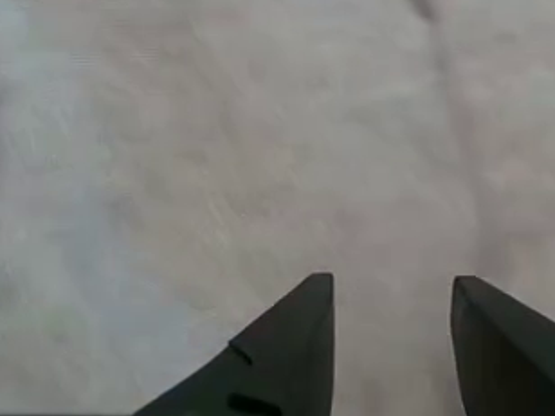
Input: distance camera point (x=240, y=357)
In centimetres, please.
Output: It's 7.1 centimetres away.
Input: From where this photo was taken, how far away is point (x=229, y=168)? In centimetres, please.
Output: Its depth is about 19.1 centimetres.
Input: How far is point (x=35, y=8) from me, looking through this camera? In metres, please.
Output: Roughly 0.207 metres.
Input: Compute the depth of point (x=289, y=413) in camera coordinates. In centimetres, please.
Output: 6.2 centimetres, roughly.
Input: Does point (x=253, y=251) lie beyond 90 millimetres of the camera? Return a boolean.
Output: True
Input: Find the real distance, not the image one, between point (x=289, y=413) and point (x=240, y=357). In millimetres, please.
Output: Roughly 12 millimetres.
